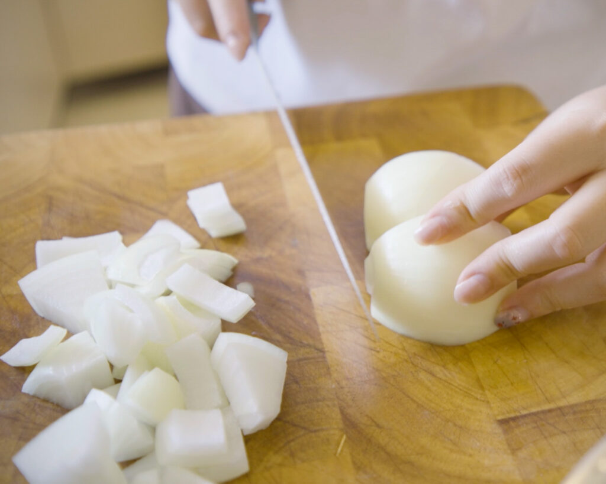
The chopped onion cube @ 251,379: how long in centimeters? No need to be exact.

4 cm

Is the chopped onion cube @ 251,379 more than 1 cm in width? (Y/N)

Y

how far is the chopped onion cube @ 251,379 from the knife blade @ 305,166 in real life
[centimeters] No need to be exact.

11 cm

